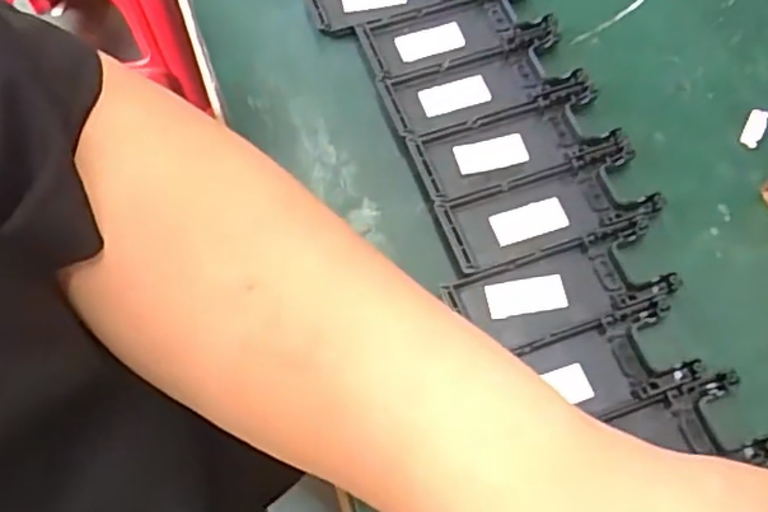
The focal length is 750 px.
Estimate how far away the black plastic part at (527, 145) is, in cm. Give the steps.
Edges: (421, 187), (616, 131)
Physical span ≈ 10.1 cm
Span in the image = sqrt((616 - 421)^2 + (187 - 131)^2) = 203 px
Distance from the camera = focal length * physical span / span in the image = 750 * 10.1 / 203 = 37.3 cm
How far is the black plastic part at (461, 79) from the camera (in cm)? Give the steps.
Edges: (384, 108), (558, 38)
Physical span ≈ 9.8 cm
Span in the image = sqrt((558 - 384)^2 + (108 - 38)^2) = 188 px
Distance from the camera = focal length * physical span / span in the image = 750 * 9.8 / 188 = 39.1 cm
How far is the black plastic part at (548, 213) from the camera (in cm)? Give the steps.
Edges: (444, 241), (659, 194)
Physical span ≈ 10.5 cm
Span in the image = sqrt((659 - 444)^2 + (241 - 194)^2) = 220 px
Distance from the camera = focal length * physical span / span in the image = 750 * 10.5 / 220 = 35.8 cm
